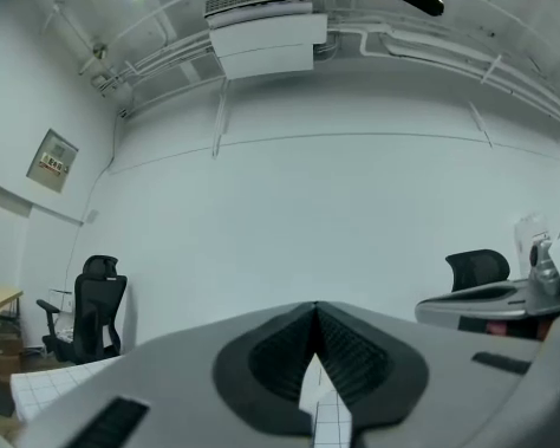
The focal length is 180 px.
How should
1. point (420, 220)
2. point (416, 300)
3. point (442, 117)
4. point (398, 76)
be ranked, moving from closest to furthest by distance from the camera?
point (416, 300) < point (420, 220) < point (442, 117) < point (398, 76)

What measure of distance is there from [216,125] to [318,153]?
0.929 meters

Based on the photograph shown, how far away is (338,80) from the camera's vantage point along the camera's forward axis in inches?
53.90

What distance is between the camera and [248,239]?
43.42 inches

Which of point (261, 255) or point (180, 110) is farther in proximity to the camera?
point (180, 110)

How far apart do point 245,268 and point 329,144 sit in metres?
0.991

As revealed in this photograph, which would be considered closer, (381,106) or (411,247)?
(411,247)

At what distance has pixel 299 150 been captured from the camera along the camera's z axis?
1191mm

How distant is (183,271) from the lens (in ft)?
3.800

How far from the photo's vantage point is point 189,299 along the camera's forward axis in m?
1.096

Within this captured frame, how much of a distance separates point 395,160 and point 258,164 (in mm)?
959

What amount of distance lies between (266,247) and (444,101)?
2.122 metres

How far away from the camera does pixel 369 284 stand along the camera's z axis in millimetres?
866

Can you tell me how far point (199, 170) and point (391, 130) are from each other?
1.517m

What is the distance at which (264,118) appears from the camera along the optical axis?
1.394 meters

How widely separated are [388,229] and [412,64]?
2114 mm

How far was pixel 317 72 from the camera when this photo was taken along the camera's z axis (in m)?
1.470

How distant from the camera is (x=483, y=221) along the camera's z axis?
73.4cm

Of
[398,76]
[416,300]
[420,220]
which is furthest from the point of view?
[398,76]

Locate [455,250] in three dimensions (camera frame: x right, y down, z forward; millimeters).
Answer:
(1053, 176, 765)

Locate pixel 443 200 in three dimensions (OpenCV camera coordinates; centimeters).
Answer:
(105.1, -15.0, 85.5)

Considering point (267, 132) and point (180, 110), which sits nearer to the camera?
point (267, 132)

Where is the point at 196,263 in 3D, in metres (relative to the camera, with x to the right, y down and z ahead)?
(-0.549, 0.254, 1.150)
